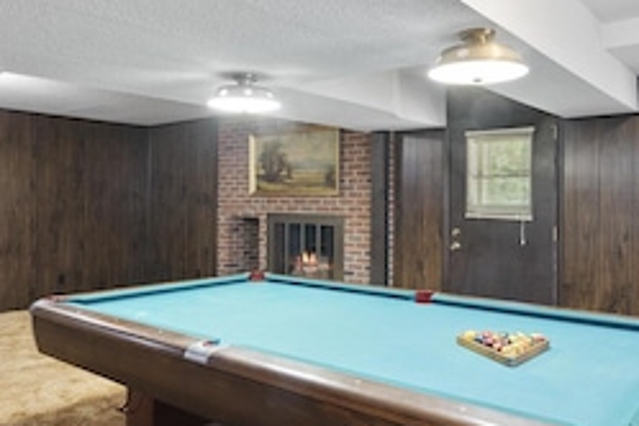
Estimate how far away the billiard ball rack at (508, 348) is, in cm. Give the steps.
Opposite edges: (456, 340), (550, 345)
Physical span ≈ 33.3 cm
Span in the image = √((550 - 456)² + (345 - 340)²) = 94 px
Focal length ≈ 590 px
Depth = focal length × physical span / span in the image = 590 × 33.3 / 94 = 209.0 cm
